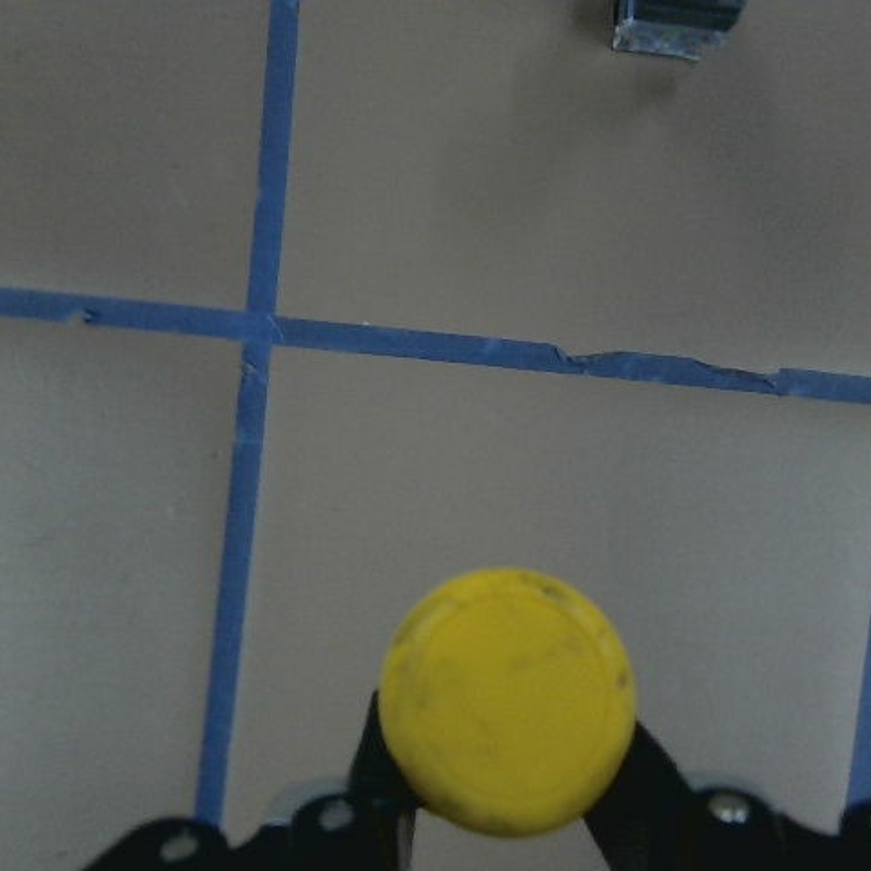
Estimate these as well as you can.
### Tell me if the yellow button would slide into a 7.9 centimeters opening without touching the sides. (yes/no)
Yes.

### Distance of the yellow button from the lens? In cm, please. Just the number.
12.7

